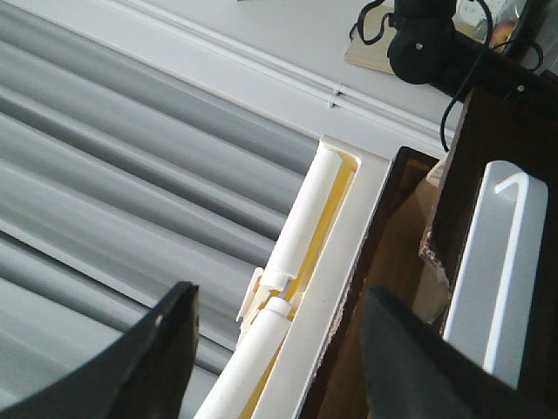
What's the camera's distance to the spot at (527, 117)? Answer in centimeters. 30.3
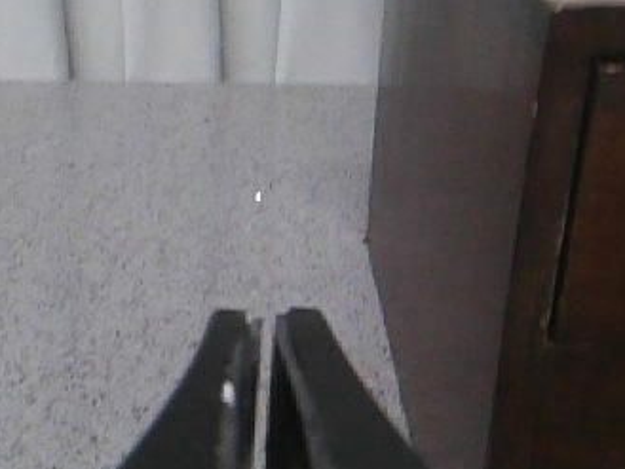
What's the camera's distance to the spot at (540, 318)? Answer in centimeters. 25.9
